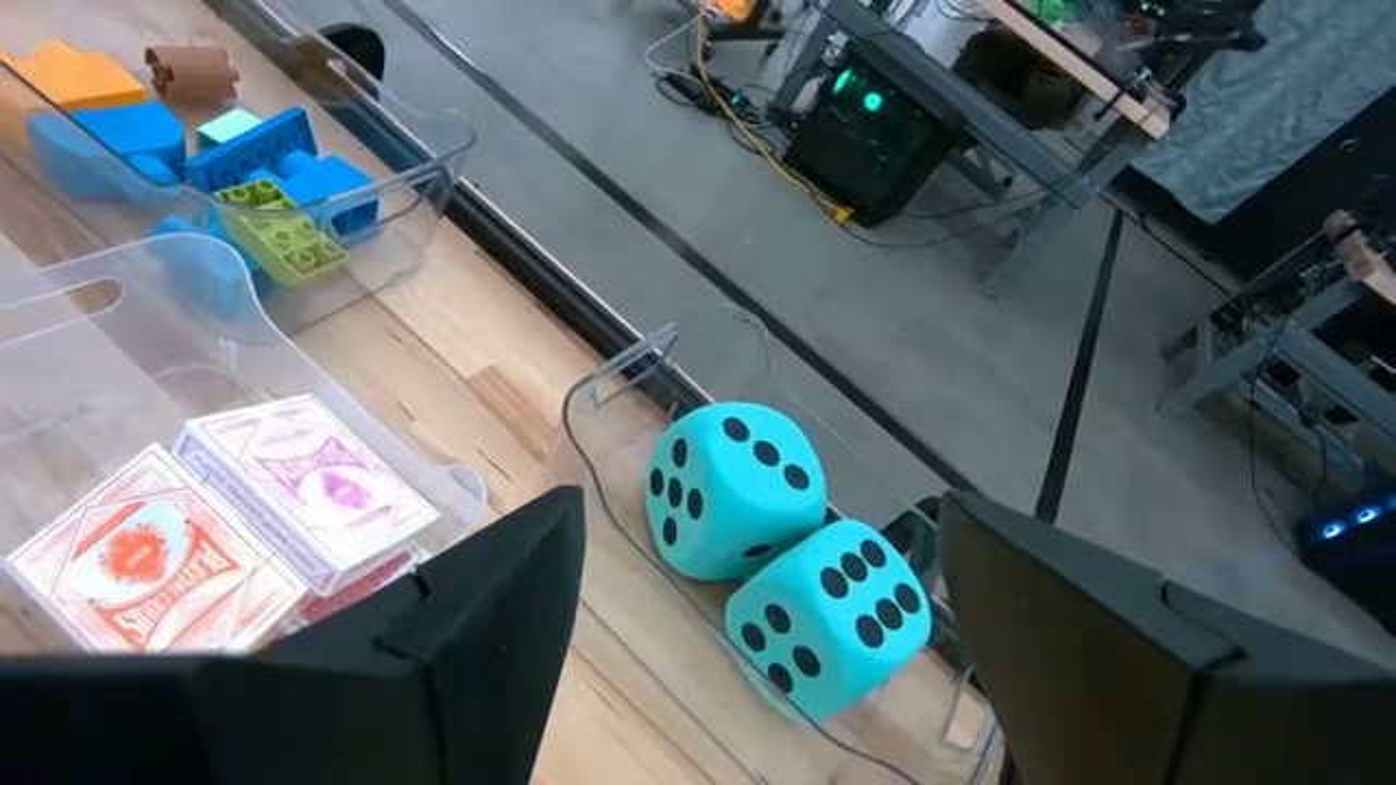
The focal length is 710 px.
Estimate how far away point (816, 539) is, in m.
0.381
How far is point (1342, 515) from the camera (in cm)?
277.7
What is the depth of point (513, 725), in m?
0.078
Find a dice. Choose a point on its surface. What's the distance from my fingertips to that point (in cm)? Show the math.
Where the fingertips would meet: at (766, 515), depth: about 10.9 cm
Dice: at (733, 482), depth: about 37.9 cm
Ahead = object depth - fingertip depth = 37.9 - 10.9 = 27.0 cm
Right of the fingertips: about 0.9 cm
Down from the fingertips: about 2.9 cm
Total distance = sqrt(ahead^2 + right^2 + down^2) = sqrt(27.0^2 + 0.9^2 + 2.9^2) = 27.2 cm
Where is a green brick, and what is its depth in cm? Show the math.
Pixel: (289, 247)
Opposite edges: (227, 187), (319, 274)
Size in the image = sqrt((319 - 227)^2 + (274 - 187)^2) = 127 px
Actual size: about 7.0 cm
Distance = focal length * actual size / size in the image = 710 * 7.0 / 127 = 39.1 cm
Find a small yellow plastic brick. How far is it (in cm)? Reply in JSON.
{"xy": [79, 77], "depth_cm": 41.0}
